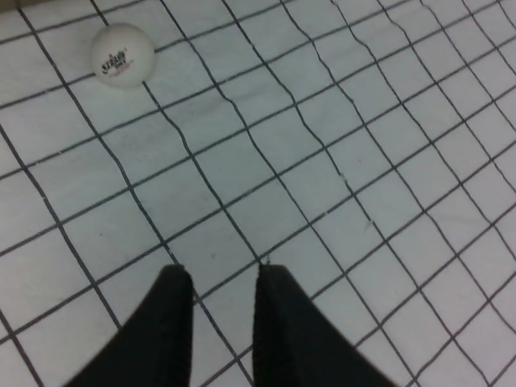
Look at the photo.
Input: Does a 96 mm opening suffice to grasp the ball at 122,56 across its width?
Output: yes
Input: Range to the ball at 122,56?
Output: 354 mm
